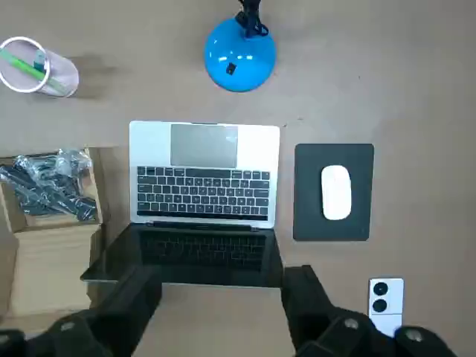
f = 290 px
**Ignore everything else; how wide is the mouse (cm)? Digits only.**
6

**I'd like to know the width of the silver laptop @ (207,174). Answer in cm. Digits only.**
21

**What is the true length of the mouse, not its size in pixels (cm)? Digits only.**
11

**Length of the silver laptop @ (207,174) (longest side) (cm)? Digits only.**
30

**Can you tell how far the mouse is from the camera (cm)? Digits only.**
58

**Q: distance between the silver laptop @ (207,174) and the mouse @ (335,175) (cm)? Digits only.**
26

